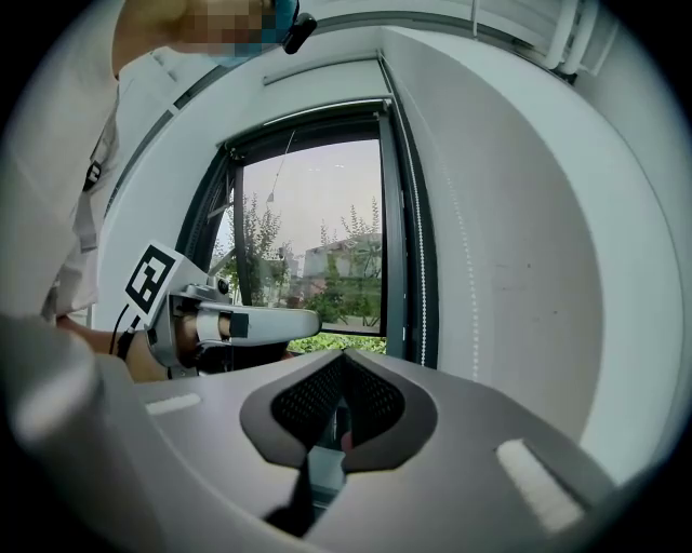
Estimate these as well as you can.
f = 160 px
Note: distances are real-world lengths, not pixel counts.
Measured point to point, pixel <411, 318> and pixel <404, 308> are 2.2 centimetres apart.
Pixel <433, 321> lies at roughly 23.6 centimetres from the camera.
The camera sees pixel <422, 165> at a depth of 29.9 centimetres.
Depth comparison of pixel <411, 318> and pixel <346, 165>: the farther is pixel <346, 165>.
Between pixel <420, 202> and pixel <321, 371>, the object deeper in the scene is pixel <420, 202>.
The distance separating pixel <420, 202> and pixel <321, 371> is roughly 31.4 centimetres.
